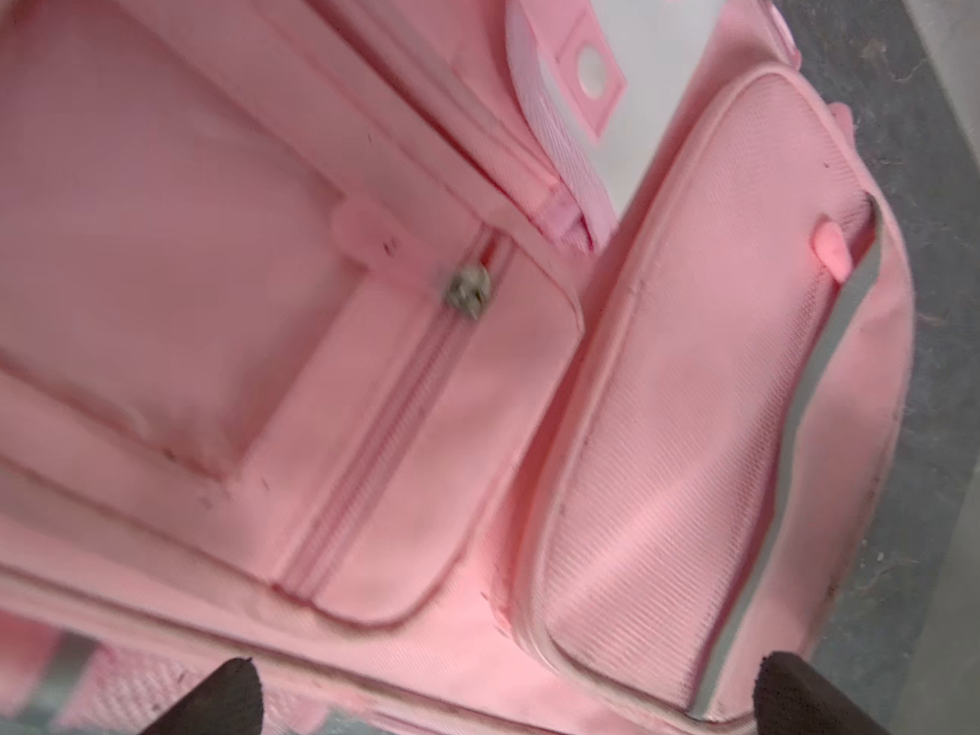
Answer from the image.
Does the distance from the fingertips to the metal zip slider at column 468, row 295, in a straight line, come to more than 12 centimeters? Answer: No.
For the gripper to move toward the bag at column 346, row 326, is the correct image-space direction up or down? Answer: Up.
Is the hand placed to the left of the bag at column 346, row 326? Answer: No.
